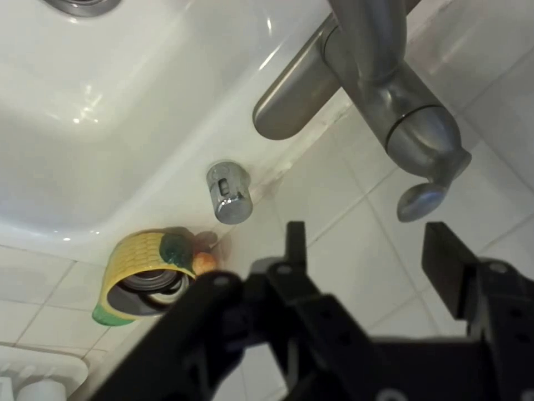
Tell me the actual length of the chrome cap located at <231, 193>.
a) 45 millimeters
b) 27 millimeters
c) 76 millimeters
d) 16 millimeters
Answer: c
Could you tell me the width of the chrome cap located at <231, 193>?
a) 73 millimeters
b) 43 millimeters
Answer: b
Tell me the distance between the camera and the yellow holder located at <137, 268>.
a) 469 millimeters
b) 939 millimeters
Answer: a
What's farther from the viewpoint: the chrome cap located at <231, 193> or the tap located at <382, 105>?
a) the tap
b) the chrome cap
Answer: b
